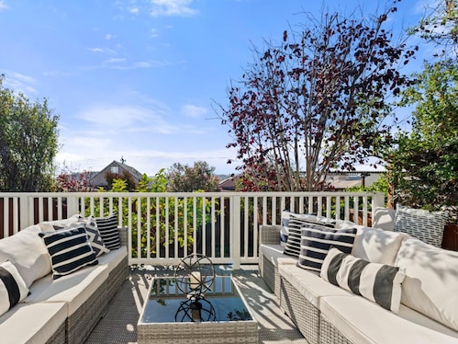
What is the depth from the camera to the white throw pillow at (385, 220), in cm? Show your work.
Edge pixels: (372, 219), (395, 219)
Physical size parallel to the image plane ≈ 26.8 cm
Size in the image = 395 - 372 = 23 px
Focal length ≈ 290 px
Depth = focal length × physical size / size in the image = 290 × 26.8 / 23 = 337.9 cm
